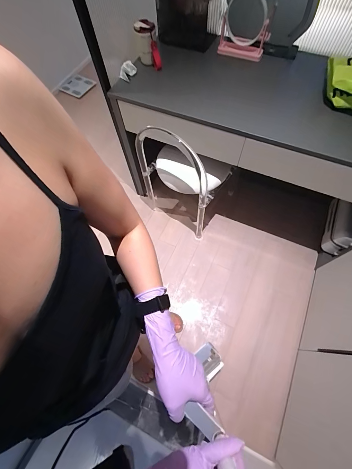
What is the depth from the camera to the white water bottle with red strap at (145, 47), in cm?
95.3
